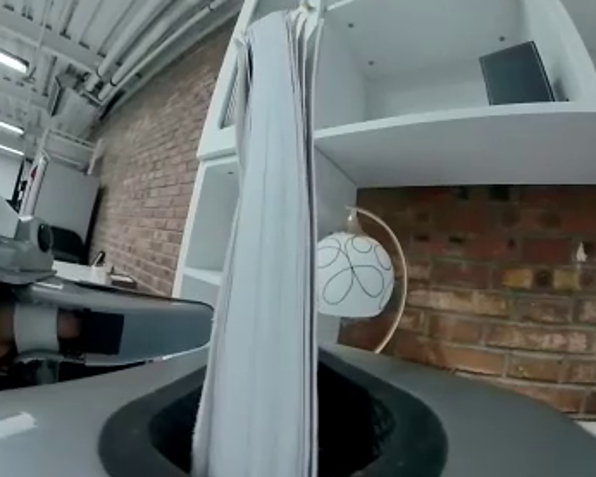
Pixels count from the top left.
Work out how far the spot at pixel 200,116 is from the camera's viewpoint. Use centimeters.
123.1

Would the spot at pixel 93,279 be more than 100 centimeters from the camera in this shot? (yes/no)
Yes

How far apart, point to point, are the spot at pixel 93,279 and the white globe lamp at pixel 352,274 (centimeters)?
165.1

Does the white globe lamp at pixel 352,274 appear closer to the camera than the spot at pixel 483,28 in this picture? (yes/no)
Yes

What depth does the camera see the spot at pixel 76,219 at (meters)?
1.811

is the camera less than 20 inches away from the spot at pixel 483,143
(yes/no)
Yes

